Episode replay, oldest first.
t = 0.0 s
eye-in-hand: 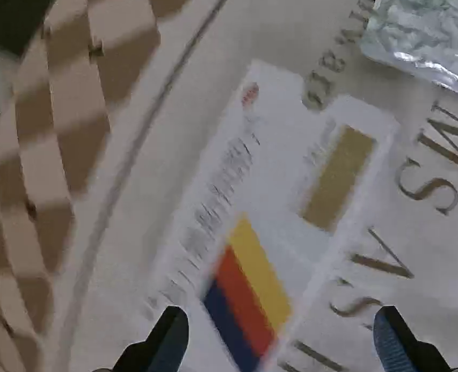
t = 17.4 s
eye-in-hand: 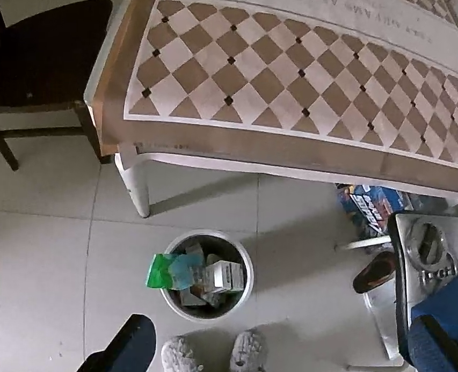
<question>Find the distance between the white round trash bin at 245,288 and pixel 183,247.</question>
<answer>About 20.3 cm.</answer>
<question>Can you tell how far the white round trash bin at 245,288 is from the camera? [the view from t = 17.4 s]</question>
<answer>Somewhere near 82.7 cm.</answer>
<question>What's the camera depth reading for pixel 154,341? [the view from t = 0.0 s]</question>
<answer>Roughly 8.5 cm from the viewpoint.</answer>
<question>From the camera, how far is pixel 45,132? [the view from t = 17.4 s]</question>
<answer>The depth is 91.0 cm.</answer>
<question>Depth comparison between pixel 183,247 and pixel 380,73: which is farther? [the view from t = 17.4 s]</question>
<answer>Pixel 183,247 is farther.</answer>
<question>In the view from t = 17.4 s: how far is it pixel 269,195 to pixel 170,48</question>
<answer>They're about 82.0 cm apart.</answer>
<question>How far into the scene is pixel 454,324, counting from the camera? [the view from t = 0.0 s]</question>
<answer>Close to 10.4 cm.</answer>
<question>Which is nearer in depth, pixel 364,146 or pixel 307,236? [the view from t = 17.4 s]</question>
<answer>That's pixel 364,146.</answer>
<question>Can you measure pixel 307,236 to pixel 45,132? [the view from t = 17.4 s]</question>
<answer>The distance is about 98.3 cm.</answer>
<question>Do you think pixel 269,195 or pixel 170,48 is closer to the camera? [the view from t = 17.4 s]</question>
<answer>It looks like pixel 170,48 is nearer.</answer>
